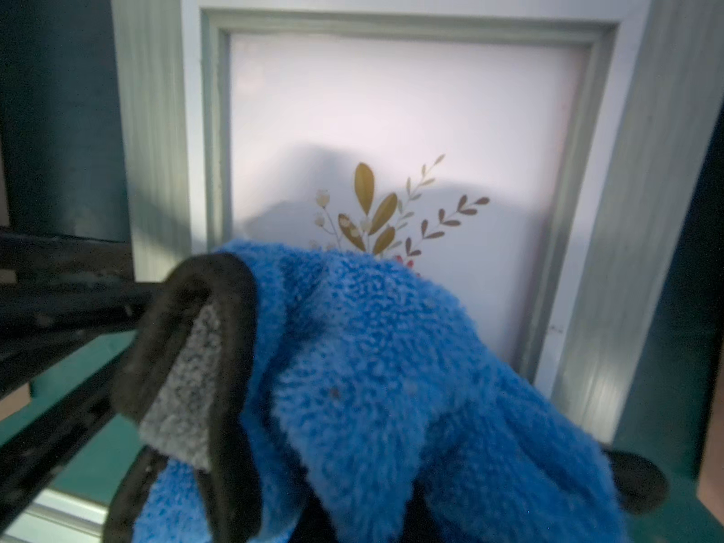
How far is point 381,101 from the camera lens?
90mm

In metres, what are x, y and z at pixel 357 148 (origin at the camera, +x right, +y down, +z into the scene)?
(-0.002, -0.036, 0.094)

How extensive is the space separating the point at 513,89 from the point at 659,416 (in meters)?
0.113

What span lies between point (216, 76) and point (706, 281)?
0.162m

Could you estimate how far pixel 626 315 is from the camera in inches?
3.93

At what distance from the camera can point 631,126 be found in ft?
0.282

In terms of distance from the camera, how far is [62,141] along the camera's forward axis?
0.107m

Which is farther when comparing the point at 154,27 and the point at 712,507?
the point at 712,507

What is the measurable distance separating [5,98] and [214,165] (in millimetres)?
88

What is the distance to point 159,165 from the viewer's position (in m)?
0.099

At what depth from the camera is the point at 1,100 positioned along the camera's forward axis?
10.6cm

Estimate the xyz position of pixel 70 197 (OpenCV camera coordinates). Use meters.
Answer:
(-0.114, -0.027, 0.113)

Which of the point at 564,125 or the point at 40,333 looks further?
the point at 564,125

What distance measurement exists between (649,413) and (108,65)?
21.6 centimetres

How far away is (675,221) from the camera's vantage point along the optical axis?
0.300 feet

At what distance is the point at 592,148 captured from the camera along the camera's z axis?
0.088 meters

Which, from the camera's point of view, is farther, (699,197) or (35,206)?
(35,206)

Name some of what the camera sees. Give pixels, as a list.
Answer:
- bunched blue cloth (387, 376)
